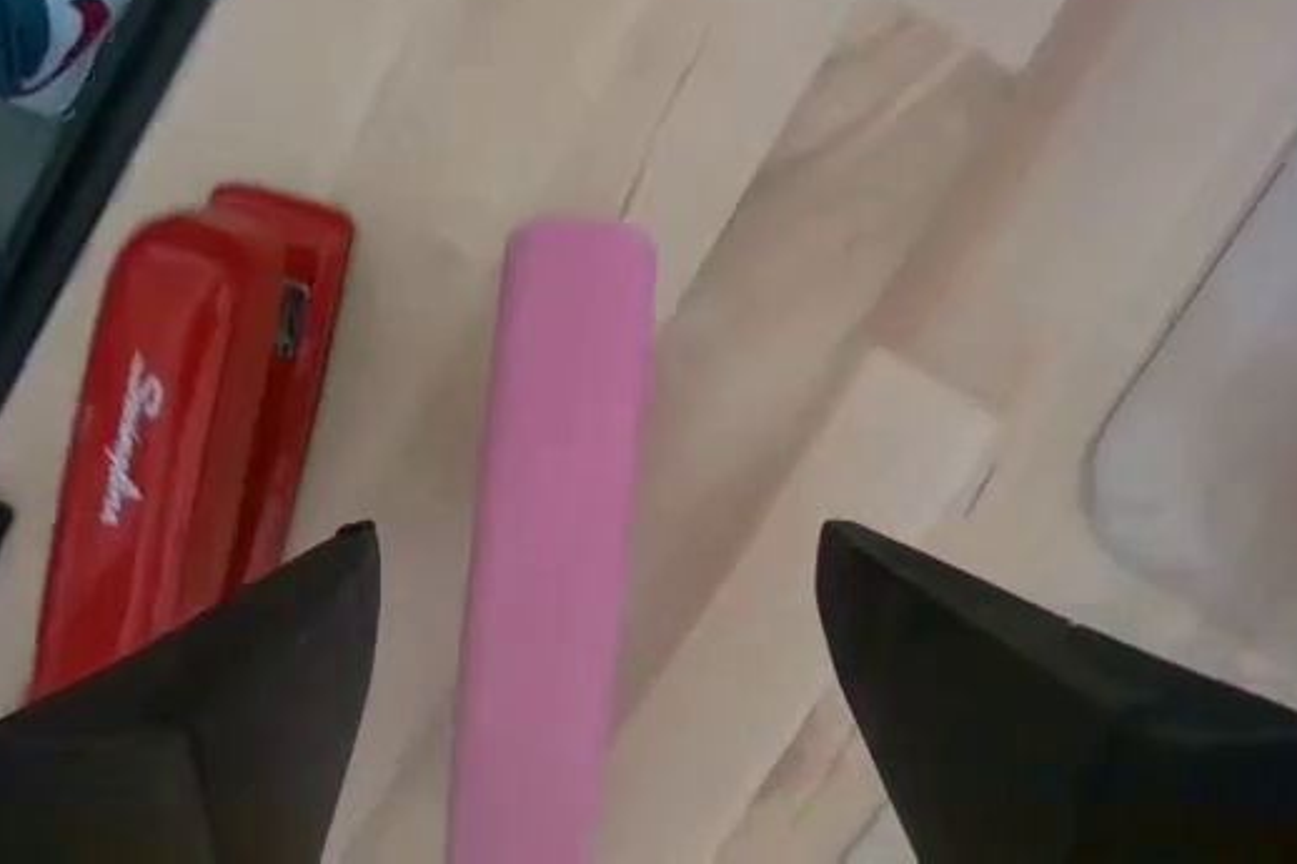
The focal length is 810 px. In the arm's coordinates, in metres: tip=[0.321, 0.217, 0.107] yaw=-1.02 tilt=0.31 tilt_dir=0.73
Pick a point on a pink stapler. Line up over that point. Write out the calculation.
Pink stapler: at (549, 539)
Where the gripper would land: (600, 502)
Gap right in the image ≈ -0.010 m
Gap up in the image ≈ -0.007 m
Image right, in the arm's axes = (cos(yaw), sin(yaw)) = (cos(-1.02), sin(-1.02)) = (0.523, -0.852)
Image up, in the arm's axes = (-sin(yaw), cos(yaw)) = (0.852, 0.523)
Move = gap right * image right + gap up * image up = -0.010 * (0.523, -0.852) + (-0.007) * (0.852, 0.523) = (-0.011, 0.005) m
Goal = tip + move = (0.321, 0.217) + (-0.011, 0.005) = (0.310, 0.222) m
Distance to move = sqrt((-0.011)^2 + 0.005^2) = 0.012 m
Lined up before the move (within 0.02 m)? 0.012 < 0.02, so yes
